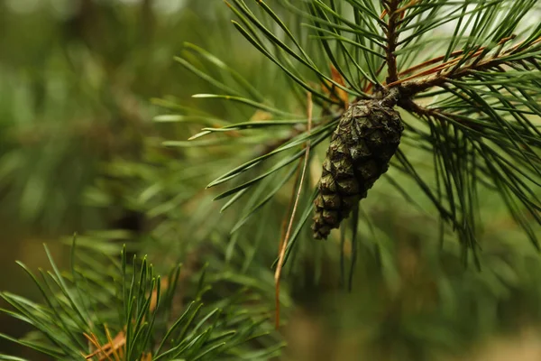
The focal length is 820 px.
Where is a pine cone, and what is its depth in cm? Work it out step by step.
Pixel: (355, 161)
Opposite edges: (316, 237), (384, 106)
Size in the image = √((384 - 316)² + (237 - 106)²) = 148 px
Actual size ≈ 5.0 cm
Distance = focal length × actual size / size in the image = 820 × 5.0 / 148 = 27.7 cm
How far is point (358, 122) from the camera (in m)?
0.272
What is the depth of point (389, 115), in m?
0.271
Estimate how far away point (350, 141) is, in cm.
27.4
